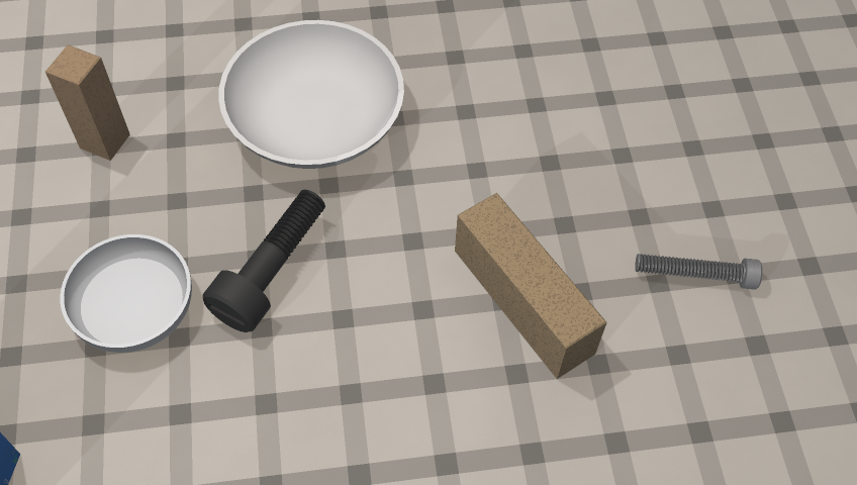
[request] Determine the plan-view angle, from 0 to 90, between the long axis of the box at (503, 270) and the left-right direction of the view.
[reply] 56°.
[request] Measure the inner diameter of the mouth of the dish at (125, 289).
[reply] 60 millimeters.
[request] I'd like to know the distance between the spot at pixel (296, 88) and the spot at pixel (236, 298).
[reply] 152 millimeters.
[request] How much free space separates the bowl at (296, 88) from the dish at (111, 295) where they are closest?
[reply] 66 millimeters.
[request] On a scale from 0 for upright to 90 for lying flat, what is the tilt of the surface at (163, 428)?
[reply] 90°.
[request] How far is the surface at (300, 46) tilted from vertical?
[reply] 41°.
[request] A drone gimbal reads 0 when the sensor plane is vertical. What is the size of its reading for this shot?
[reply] 59°.
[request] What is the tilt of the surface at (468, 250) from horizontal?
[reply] 90°.
